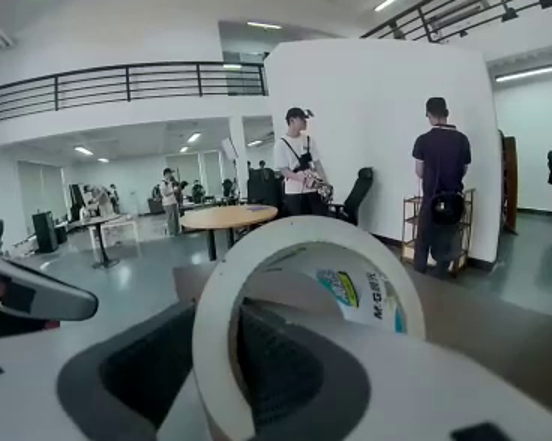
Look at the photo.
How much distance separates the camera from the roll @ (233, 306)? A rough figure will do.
That's 4 in.

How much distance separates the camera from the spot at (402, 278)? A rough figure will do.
That's 5 in.

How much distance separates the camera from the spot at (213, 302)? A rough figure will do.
That's 4 in.

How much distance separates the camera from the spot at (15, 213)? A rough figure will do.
That's 123 in.

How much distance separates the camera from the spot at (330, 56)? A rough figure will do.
That's 123 in.

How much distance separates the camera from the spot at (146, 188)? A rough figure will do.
That's 226 in.

